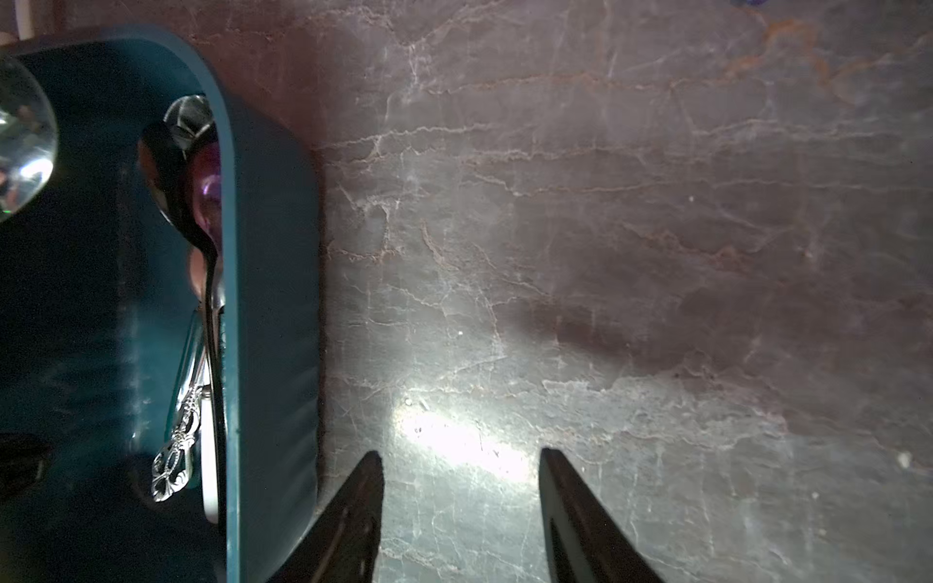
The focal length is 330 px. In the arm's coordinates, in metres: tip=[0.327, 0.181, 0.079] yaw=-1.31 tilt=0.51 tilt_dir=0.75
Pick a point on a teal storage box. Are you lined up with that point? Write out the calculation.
Teal storage box: at (98, 300)
Where the gripper would land: (497, 392)
Error right in the image ≈ -0.237 m
Error up in the image ≈ 0.037 m
Image right, in the arm's axes = (cos(yaw), sin(yaw)) = (cos(-1.31), sin(-1.31)) = (0.258, -0.966)
Image up, in the arm's axes = (-sin(yaw), cos(yaw)) = (0.966, 0.258)
Move = error right × image right + error up × image up = -0.237 × (0.258, -0.966) + 0.037 × (0.966, 0.258) = (-0.025, 0.238) m
Target = tip + move = (0.327, 0.181) + (-0.025, 0.238) = (0.302, 0.419) m
Distance to move = √((-0.025)² + 0.238²) = 0.239 m
Lined up (within 0.02 m)? 0.239 ≥ 0.02, so no
